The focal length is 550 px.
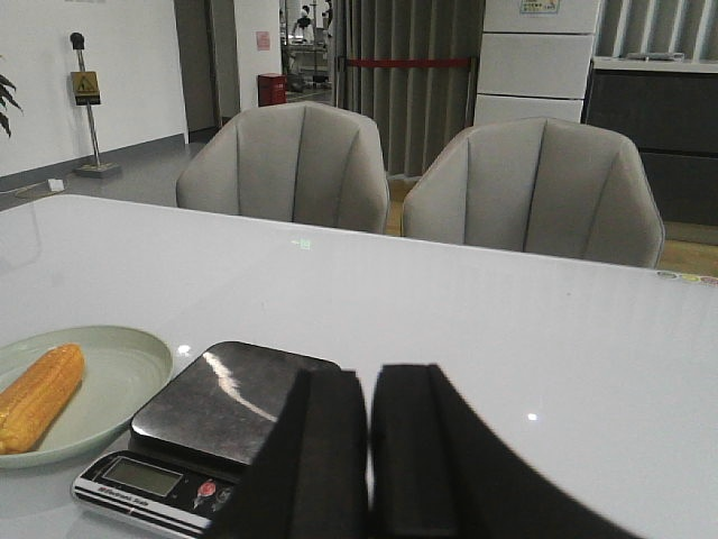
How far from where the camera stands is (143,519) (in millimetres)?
367

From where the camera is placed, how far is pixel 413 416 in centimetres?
9.5

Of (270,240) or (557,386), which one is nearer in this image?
(557,386)

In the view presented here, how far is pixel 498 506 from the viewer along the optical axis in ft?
0.22

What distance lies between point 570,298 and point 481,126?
1.853ft

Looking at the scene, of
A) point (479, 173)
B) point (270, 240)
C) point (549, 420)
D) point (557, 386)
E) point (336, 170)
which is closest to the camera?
point (549, 420)

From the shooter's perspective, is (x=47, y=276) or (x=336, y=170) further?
(x=336, y=170)

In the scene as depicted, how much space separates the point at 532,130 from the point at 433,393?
1.15 metres

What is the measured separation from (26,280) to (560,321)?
70.0 cm

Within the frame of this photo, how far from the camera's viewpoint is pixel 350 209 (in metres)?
1.20

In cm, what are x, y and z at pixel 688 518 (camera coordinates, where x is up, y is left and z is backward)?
(-19.0, -24.1, -40.3)

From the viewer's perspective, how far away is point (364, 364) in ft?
1.89

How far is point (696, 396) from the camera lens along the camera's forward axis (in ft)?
1.76

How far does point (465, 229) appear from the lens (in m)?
1.17

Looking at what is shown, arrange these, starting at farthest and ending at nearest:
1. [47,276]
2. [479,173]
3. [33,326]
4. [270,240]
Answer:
[479,173] > [270,240] > [47,276] > [33,326]

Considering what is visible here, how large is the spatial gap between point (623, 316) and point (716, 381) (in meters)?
0.14

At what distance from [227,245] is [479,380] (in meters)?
0.49

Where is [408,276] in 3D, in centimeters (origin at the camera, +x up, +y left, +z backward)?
(-2.9, -7.6, -78.8)

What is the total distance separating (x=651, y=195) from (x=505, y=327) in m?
0.52

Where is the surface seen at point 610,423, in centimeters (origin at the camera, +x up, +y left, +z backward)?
(-15.0, -22.8, -49.9)

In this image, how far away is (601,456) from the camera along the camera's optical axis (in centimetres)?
46.0

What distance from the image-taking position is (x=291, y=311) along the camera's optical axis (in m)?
0.69

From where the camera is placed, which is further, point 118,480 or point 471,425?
point 118,480
